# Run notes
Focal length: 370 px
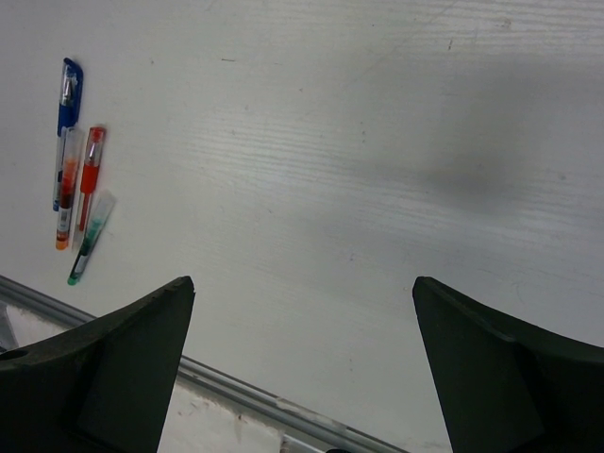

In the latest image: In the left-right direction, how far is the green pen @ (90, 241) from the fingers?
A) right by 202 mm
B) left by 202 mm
B
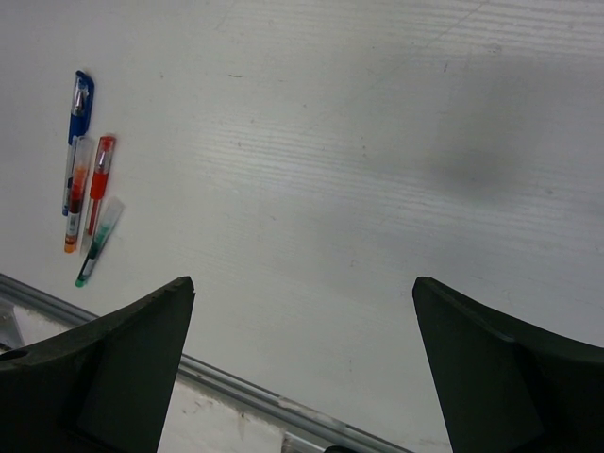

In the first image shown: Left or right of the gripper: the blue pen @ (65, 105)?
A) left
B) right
A
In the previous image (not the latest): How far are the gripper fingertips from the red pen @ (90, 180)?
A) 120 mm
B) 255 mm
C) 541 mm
B
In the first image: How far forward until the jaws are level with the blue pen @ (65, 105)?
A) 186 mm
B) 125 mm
A
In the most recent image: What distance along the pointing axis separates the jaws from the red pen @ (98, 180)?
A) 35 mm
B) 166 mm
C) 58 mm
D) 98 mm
B
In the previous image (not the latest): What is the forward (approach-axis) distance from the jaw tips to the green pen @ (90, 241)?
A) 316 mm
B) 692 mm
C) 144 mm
C
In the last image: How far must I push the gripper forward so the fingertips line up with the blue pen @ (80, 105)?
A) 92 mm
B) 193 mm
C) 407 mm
B
